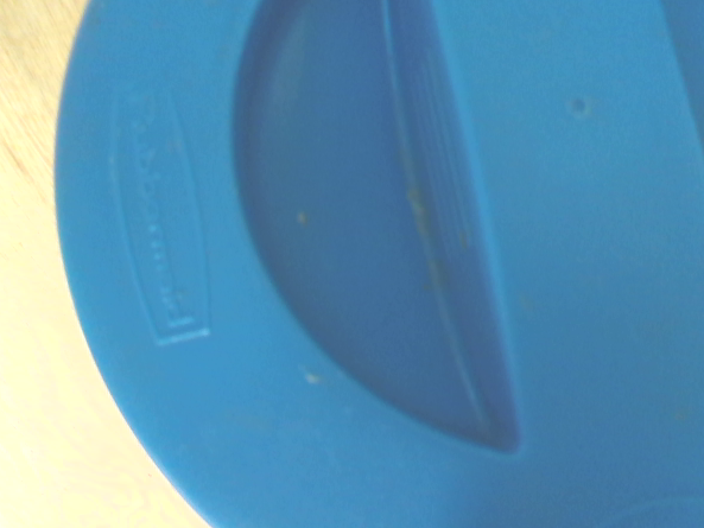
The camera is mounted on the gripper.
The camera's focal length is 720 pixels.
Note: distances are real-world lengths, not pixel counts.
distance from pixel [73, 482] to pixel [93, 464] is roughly 0.020m
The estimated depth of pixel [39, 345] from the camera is 0.367m.
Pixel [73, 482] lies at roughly 0.444m from the camera.
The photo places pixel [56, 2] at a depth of 0.263m.
